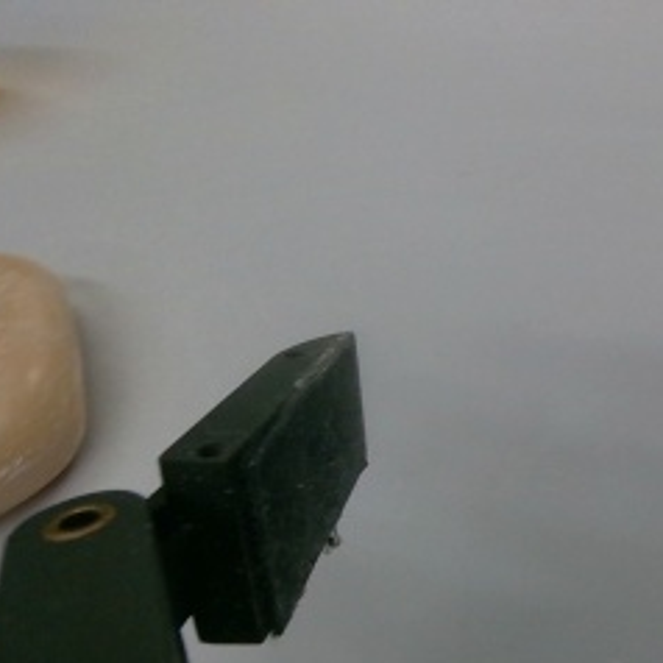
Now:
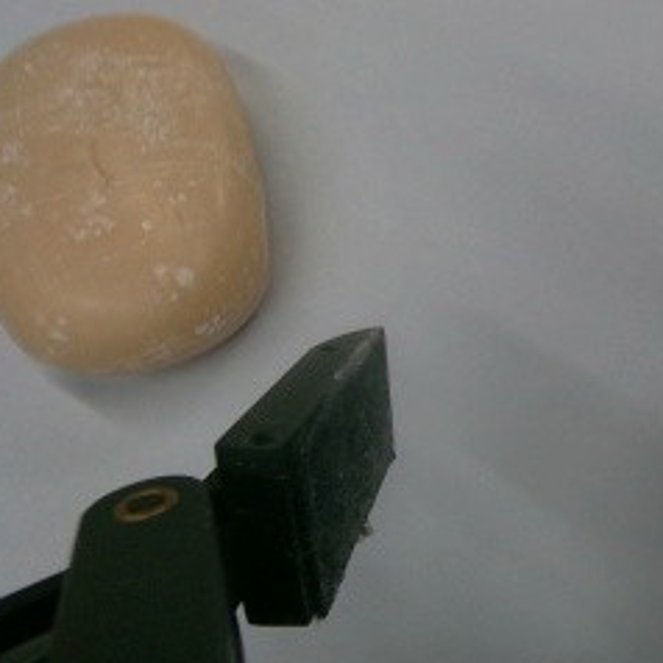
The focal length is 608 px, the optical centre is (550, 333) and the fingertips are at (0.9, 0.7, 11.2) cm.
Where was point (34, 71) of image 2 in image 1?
out of view
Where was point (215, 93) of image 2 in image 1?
[38, 291]
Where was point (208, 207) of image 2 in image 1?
[17, 367]
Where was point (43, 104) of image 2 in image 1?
out of view
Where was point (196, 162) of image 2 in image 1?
[9, 336]
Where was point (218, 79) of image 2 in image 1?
[44, 284]
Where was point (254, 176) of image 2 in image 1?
[70, 345]
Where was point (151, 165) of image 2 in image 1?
out of view
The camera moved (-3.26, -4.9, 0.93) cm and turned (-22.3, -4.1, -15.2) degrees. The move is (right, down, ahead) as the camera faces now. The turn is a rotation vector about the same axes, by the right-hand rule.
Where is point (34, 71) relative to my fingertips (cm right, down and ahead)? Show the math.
In image 1: out of view, so can't triangulate
Depth by eye ~ 12.6 cm
Right of the camera = (x - centre x) * depth / focal length = (34 - 550) * 12.6 / 608 = -10.7 cm
Down from the camera = (y - centre y) * depth / focal length = (71 - 333) * 12.6 / 608 = -5.4 cm
From the fingertips = (right, down, depth) - fingertips = (-10.7, -5.4, 12.6) - (0.9, 0.7, 11.2) = (-11.6, -6.1, 1.4) cm
Between the fingers? no
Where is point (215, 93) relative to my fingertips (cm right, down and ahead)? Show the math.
In image 1: (38, 291)
Lens distortion: small
With the camera's turn undone = (38, 291) rotated by (22.3, 4.1, 15.2) degrees = (100, -103)
Parallax in y = -103 - 93 = -196 px
Pixels from centre = -103 - 333 = -436 px
Depth = (focal length * move down - pixels from centre * move ahead) / parallax = (608 * (-4.9) - (-436) * 0.93) / (-196) = (-2979.2 - (-405.48)) / (-196) = -2573.72 / (-196) = 13.1 cm
Right of the camera = (x - centre x) * depth / focal length = (215 - 550) * 13.1 / 608 = -7.2 cm
Down from the camera = (y - centre y) * depth / focal length = (93 - 333) * 13.1 / 608 = -5.2 cm
From the fingertips = (right, down, depth) - fingertips = (-7.2, -5.2, 13.1) - (0.9, 0.7, 11.2) = (-8.1, -5.9, 1.9) cm
Between the fingers? no
